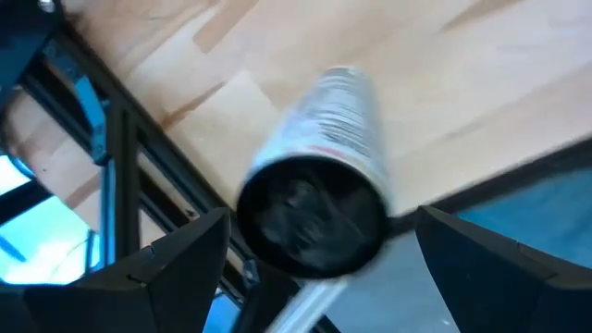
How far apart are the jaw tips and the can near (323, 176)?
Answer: 2.1cm
